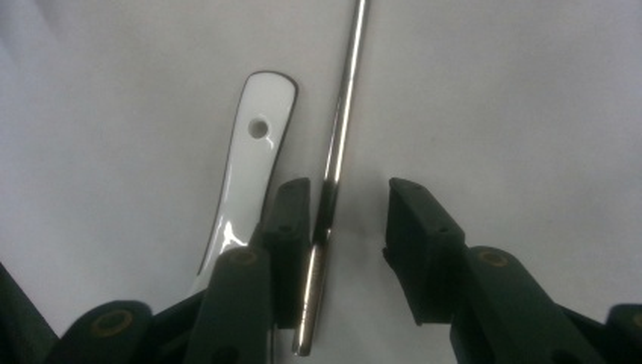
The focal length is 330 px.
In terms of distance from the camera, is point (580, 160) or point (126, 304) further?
point (580, 160)

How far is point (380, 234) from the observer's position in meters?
0.12

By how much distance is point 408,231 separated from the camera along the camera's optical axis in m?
0.08

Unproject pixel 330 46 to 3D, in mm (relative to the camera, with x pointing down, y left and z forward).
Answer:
(-45, -3, 110)

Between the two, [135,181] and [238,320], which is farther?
[135,181]

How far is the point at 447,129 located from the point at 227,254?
8.4 cm

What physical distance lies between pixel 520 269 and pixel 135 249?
0.389 ft

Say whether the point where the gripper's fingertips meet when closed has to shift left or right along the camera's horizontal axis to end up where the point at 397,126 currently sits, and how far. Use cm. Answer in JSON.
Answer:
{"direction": "right", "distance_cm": 1.8}

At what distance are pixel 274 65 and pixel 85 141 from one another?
0.07 meters

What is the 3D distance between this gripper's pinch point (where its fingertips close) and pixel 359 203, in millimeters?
6

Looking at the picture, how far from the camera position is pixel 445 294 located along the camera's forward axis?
71 millimetres

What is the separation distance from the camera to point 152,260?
0.12m

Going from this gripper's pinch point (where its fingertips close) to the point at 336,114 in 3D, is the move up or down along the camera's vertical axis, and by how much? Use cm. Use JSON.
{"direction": "up", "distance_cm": 3.0}

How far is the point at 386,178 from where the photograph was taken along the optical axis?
115mm

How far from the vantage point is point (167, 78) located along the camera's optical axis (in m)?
0.11

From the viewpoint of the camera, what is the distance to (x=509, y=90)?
11.1 centimetres

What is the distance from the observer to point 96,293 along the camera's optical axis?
11.9cm

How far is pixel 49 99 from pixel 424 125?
0.13 meters

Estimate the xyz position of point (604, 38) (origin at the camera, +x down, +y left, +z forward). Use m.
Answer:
(-0.048, -0.095, 0.109)

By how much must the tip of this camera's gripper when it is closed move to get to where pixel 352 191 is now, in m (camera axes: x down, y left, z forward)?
(-0.003, -0.002, 0.003)

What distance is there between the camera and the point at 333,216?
116mm

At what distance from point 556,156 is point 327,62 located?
86mm

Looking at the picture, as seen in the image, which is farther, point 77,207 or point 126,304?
point 77,207

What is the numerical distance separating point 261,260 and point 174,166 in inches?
2.56

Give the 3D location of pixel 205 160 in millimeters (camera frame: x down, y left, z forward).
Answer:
(-8, 40, 114)
